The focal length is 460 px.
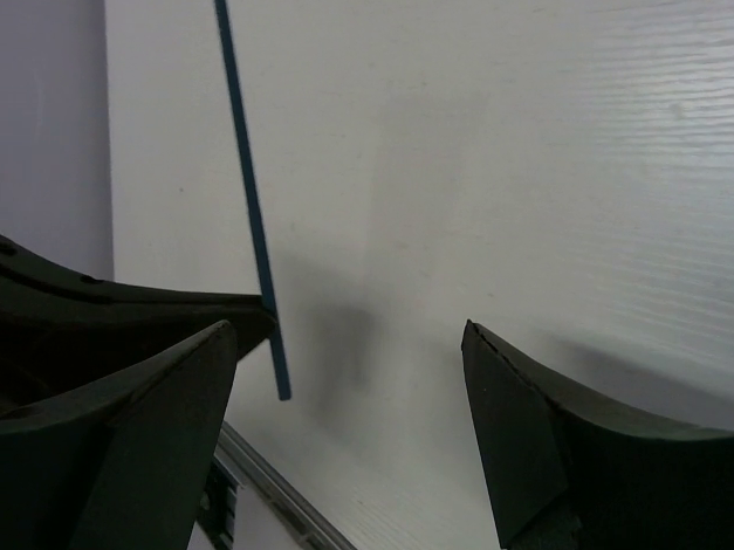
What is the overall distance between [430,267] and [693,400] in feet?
0.411

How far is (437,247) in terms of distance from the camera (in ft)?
0.769

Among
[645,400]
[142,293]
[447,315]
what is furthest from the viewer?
[447,315]

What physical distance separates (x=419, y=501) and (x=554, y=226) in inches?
6.74

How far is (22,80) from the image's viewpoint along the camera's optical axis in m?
0.589

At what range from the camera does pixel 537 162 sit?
19.2 centimetres

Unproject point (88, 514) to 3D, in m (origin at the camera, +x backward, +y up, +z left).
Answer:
(-0.071, -0.038, 0.044)

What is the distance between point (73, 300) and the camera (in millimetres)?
189

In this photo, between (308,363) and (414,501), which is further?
(308,363)

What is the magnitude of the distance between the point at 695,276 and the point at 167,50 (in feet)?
1.622

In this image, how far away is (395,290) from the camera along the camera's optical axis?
259 mm

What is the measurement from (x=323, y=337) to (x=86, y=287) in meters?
0.153

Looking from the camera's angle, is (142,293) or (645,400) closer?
(645,400)

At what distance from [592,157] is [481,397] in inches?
4.31

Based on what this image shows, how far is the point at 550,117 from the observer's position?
7.35 inches

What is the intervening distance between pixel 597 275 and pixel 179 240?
0.419 m

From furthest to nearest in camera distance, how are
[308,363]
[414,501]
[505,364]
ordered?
1. [308,363]
2. [414,501]
3. [505,364]

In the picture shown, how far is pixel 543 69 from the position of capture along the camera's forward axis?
187 millimetres

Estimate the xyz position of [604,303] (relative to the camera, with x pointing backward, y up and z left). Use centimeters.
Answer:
(-17.7, -1.1, -9.3)

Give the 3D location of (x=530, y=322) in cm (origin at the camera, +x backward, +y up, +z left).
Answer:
(-20.0, -2.1, -7.2)

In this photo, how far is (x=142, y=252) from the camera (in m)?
0.574

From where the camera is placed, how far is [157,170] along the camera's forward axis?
511 millimetres

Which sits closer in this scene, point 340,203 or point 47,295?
point 47,295
